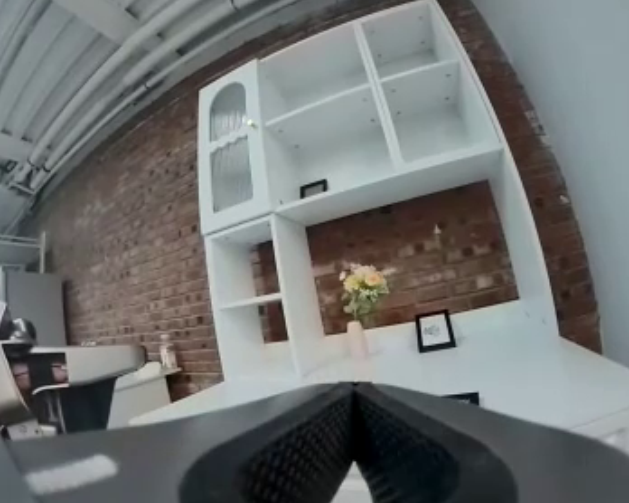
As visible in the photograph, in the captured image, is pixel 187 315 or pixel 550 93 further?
pixel 187 315

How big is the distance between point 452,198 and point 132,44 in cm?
185.5

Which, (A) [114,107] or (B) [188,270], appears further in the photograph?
(A) [114,107]

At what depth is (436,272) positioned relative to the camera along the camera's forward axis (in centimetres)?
90.7

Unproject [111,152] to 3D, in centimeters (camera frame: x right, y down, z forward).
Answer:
(-161.3, -75.3, 188.1)

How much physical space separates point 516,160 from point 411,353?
79.6 cm

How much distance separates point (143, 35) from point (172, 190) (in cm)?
89.7

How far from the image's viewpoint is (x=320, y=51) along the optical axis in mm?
909

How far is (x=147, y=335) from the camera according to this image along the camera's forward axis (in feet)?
4.833

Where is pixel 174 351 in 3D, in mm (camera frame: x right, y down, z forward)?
(-728, 510, 1321)

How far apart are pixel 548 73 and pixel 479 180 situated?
18.47 inches

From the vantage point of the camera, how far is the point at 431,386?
1.591ft

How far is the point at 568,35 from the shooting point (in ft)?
1.483

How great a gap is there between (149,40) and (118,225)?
1190mm

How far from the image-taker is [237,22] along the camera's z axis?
1282 millimetres

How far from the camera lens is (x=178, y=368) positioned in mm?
1305

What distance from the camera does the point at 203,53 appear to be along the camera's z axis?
1.470 metres

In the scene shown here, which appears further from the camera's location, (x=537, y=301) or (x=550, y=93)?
(x=550, y=93)

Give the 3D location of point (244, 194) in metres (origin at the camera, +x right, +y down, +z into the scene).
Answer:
(-0.228, -0.183, 0.880)

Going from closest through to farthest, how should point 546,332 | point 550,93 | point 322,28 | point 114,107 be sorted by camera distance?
point 546,332 → point 550,93 → point 322,28 → point 114,107

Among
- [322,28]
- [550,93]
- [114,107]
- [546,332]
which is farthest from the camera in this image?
[114,107]

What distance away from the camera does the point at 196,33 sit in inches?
49.82

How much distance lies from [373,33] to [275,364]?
1.262m
